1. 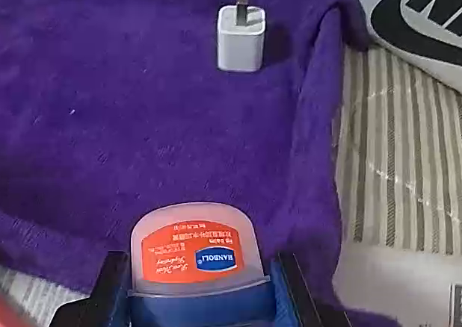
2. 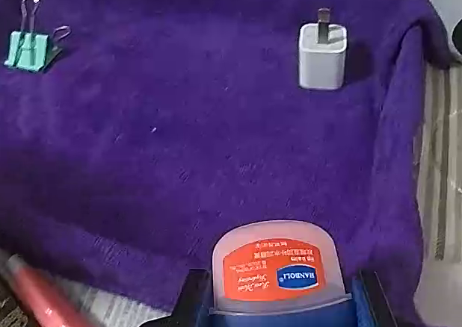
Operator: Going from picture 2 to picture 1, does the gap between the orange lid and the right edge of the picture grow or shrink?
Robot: Grow.
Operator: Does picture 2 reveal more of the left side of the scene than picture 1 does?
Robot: Yes.
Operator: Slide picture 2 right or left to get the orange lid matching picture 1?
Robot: Left.
